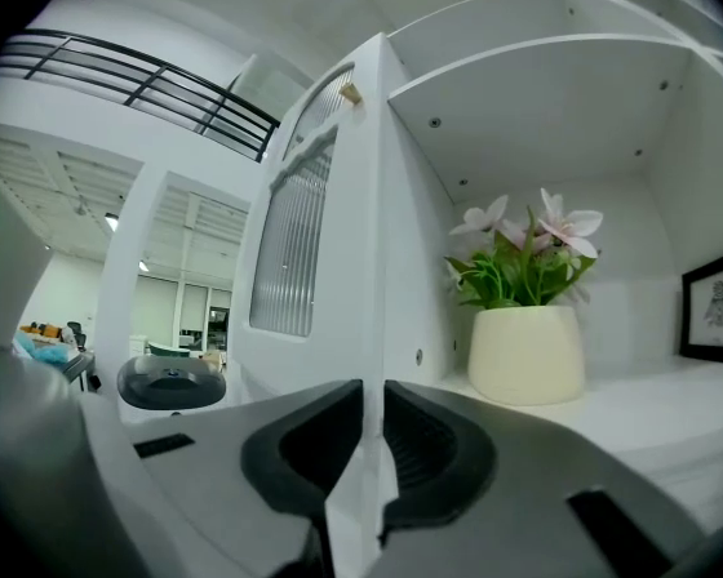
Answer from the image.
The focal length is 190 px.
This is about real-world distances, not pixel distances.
distance the point at [373, 213] to the point at [537, 181]: 32 centimeters.
estimated 3D distance, the point at [390, 319] to the point at [284, 404]: 9 centimeters.
larger camera distance the point at [390, 319] or the point at [469, 222]: The point at [469, 222].
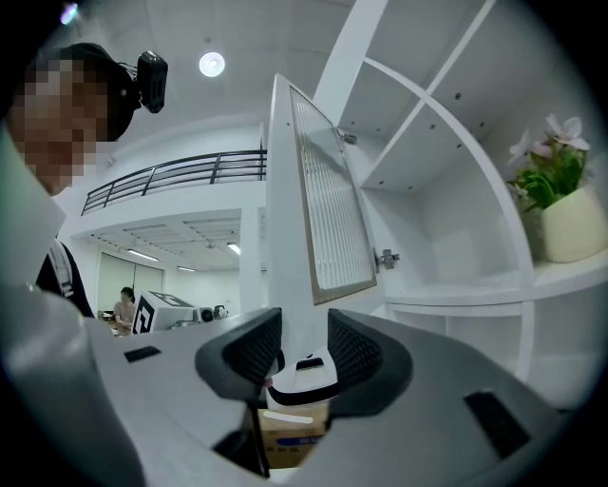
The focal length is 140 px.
distance the point at [242, 152] to the point at [235, 138]: 68 centimeters.
estimated 3D distance, the point at [185, 248] to the point at [359, 328]: 446 centimeters.
larger camera distance the point at [185, 248] or the point at [242, 152]: The point at [185, 248].
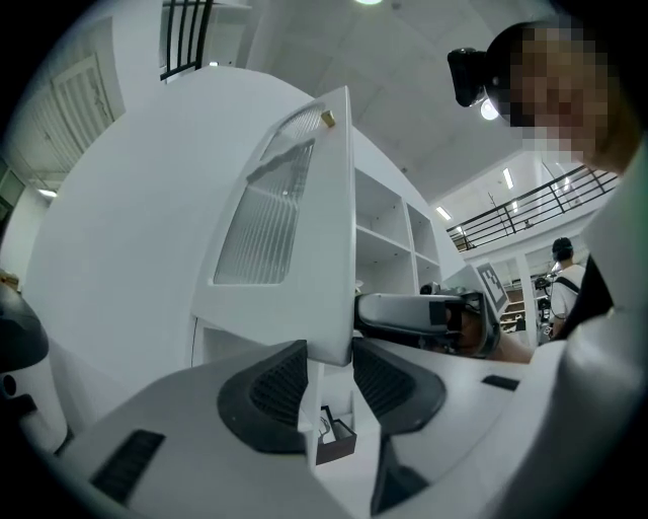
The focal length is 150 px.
distance the point at [319, 342] to the point at [424, 254]: 94 centimeters.
estimated 3D distance, the point at [443, 254] to the point at [256, 364]: 187 centimeters.
larger camera distance the point at [256, 364] or the point at [437, 311]: The point at [437, 311].
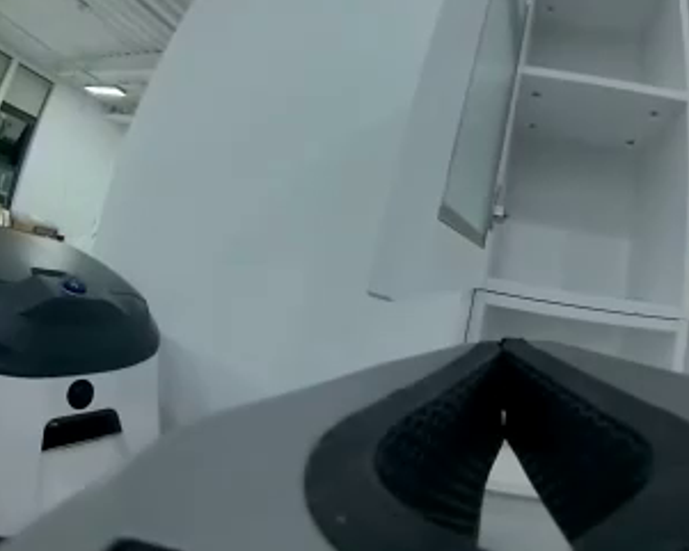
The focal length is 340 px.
distance the point at [202, 94] to the point at [543, 465]: 126 centimeters.
estimated 3D distance, the point at [330, 270] to the point at [534, 51]: 68 centimeters.
larger camera distance the point at [552, 90] or the point at [202, 94]: The point at [202, 94].
